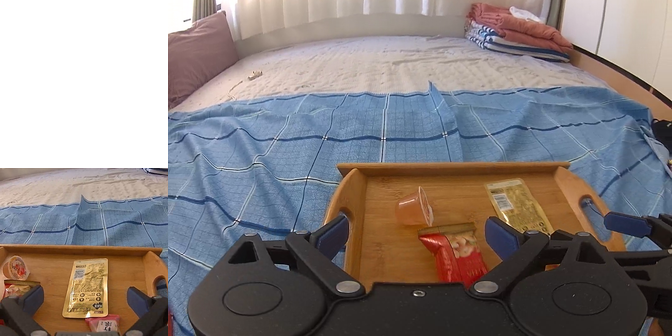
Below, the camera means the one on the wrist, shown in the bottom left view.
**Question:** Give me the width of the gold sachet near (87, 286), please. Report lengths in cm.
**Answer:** About 6.4cm across.

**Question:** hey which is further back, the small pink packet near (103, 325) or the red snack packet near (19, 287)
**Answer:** The more distant is the red snack packet.

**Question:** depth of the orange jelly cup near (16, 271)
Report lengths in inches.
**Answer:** 10.6in or so.

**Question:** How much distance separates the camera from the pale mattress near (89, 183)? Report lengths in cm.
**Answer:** Depth: 85.9cm.

